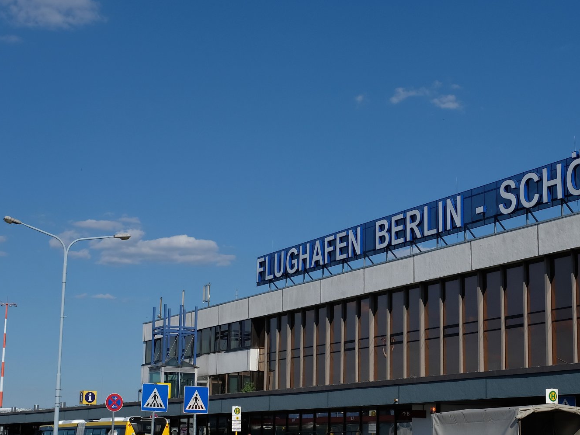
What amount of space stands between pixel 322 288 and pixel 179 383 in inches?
399

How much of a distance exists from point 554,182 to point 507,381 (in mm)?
8186

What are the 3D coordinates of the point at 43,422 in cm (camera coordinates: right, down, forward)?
(-1862, 1562, 7424)

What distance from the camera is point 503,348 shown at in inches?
1474

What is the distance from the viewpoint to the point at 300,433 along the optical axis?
48.5 meters

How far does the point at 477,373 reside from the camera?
35.7 meters

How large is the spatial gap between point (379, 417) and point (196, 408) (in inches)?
620

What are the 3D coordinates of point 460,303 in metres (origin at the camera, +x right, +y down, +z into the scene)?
(7.31, 3.68, 40.29)

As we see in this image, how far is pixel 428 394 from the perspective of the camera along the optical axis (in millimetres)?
38243

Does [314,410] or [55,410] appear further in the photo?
[314,410]

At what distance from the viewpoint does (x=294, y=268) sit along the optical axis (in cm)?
5270

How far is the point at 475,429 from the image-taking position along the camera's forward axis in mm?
19614

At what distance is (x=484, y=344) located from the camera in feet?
127

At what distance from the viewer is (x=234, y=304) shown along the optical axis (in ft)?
186

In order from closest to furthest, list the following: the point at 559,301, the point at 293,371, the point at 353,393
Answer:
the point at 559,301, the point at 353,393, the point at 293,371

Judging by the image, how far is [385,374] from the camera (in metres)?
43.8

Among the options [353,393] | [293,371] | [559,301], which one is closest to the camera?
[559,301]

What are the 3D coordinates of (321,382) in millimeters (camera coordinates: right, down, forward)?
(1577, 8370, 48247)

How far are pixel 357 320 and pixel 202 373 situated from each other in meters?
15.9

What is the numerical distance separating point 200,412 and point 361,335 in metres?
15.9

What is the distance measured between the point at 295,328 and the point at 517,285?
16936mm

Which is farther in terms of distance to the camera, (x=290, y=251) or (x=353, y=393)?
(x=290, y=251)

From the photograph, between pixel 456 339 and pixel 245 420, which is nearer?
pixel 456 339
